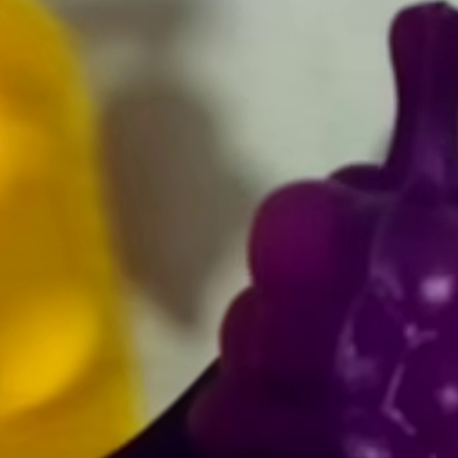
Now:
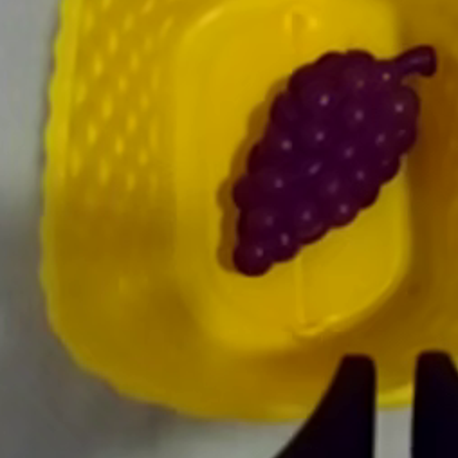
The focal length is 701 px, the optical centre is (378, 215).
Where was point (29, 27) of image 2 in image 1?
out of view
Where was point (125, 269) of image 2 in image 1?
out of view
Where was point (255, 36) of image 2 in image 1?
out of view
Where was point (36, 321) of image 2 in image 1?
out of view
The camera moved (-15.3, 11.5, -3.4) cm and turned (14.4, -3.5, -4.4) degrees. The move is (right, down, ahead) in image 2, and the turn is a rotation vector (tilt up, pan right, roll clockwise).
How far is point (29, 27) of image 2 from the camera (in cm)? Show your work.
Same point in image 1: out of view, so can't triangulate
Depth ≈ 36.5 cm
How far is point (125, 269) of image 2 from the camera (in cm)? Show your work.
Same point in image 1: out of view, so can't triangulate
Depth ≈ 29.7 cm
